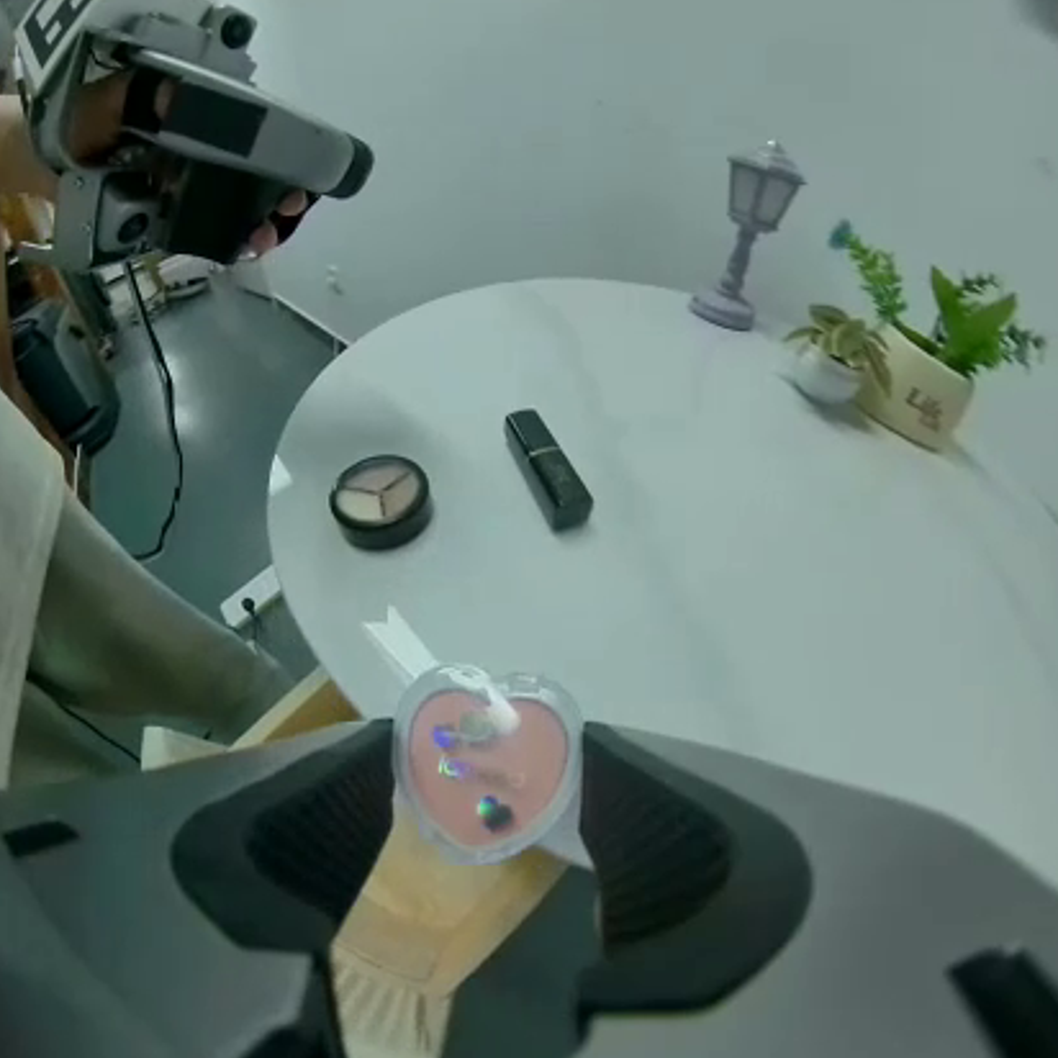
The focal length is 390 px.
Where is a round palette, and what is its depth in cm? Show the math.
Position in the image: (378, 496)
Opposite edges: (333, 510), (429, 495)
Size in pixels = √((429 - 333)² + (510 - 495)²) = 97 px
Real size ≈ 4.8 cm
Distance from the camera = focal length × real size / size in pixels = 390 × 4.8 / 97 = 19.3 cm
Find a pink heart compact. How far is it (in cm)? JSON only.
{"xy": [486, 774], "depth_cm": 10.1}
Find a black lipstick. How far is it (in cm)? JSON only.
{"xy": [548, 468], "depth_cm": 19.2}
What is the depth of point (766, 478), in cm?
21.9
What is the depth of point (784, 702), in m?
0.14
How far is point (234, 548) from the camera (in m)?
1.10
